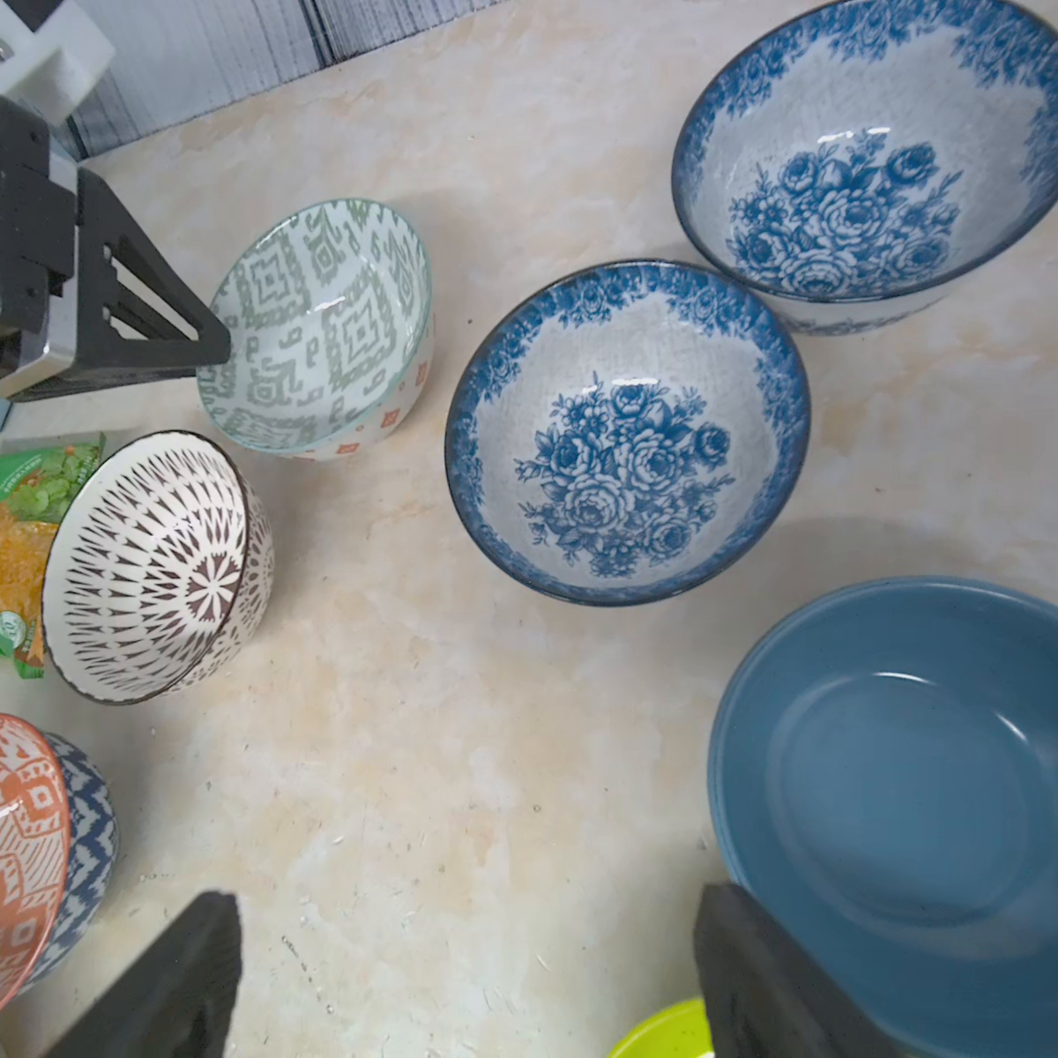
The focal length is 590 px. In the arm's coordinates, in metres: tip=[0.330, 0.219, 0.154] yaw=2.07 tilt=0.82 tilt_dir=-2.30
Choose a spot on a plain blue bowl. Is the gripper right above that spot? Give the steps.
Plain blue bowl: at (975, 807)
Where the gripper would land: (591, 811)
Error right in the picture ≈ 0.117 m
Error up in the picture ≈ 0.006 m
Picture right, in the arm's axes = (cos(yaw), sin(yaw)) = (cos(2.07), sin(2.07)) = (-0.479, 0.878)
Picture up, in the arm's axes = (-sin(yaw), cos(yaw)) = (-0.878, -0.479)
Move = error right × picture right + error up × picture up = 0.117 × (-0.479, 0.878) + 0.006 × (-0.878, -0.479) = (-0.061, 0.100) m
Goal = tip + move = (0.330, 0.219) + (-0.061, 0.100) = (0.269, 0.319) m
Distance to move = √((-0.061)² + 0.100²) = 0.117 m
Lined up (within 0.02 m)? 0.117 ≥ 0.02, so no
